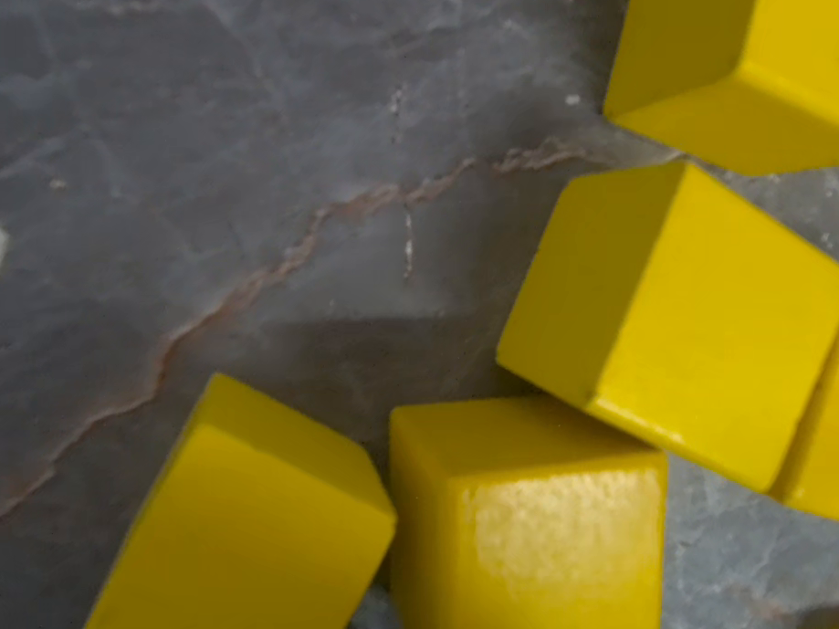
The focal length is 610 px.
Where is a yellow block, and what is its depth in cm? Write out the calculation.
Pixel: (264, 527)
Endpoints: (142, 507), (350, 616)
Size in pixels = √((350 - 142)² + (616 - 507)²) = 235 px
Actual size ≈ 2.5 cm
Distance = focal length × actual size / size in pixels = 610 × 2.5 / 235 = 6.5 cm
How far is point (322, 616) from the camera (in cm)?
6.7
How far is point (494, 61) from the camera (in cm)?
9.1
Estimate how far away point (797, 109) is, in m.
0.08
